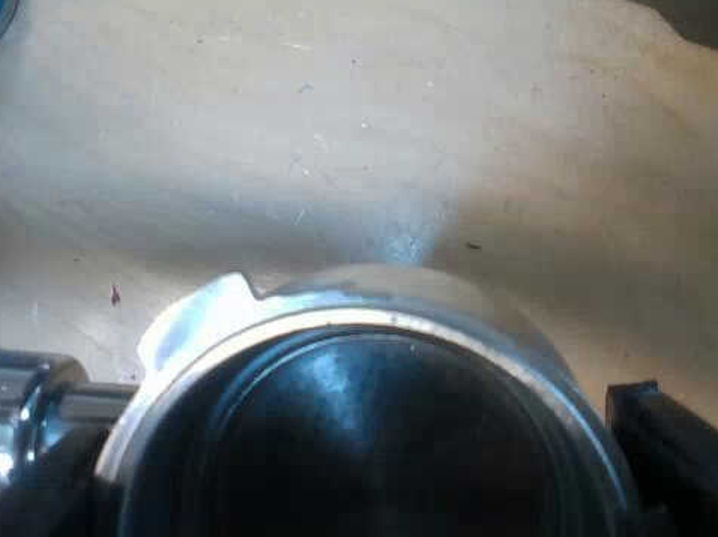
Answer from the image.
<question>Tell me the distance from the viewpoint to the surface at x=187, y=525. I need it in centimetres. Roughly is fine.</question>
<answer>11 cm.</answer>
<question>What's the additional depth of the surface at x=627, y=270 compared with the metal basket at x=368, y=489 (centimetres)? Roughly is fine.</question>
<answer>12 cm.</answer>
<question>Looking at this photo, what's the depth of the surface at x=41, y=182 (centimetres)? Roughly is fine.</question>
<answer>26 cm.</answer>
<question>Seen from the camera, which is farther off, the surface at x=59, y=210 or the surface at x=248, y=533?</question>
<answer>The surface at x=59, y=210.</answer>
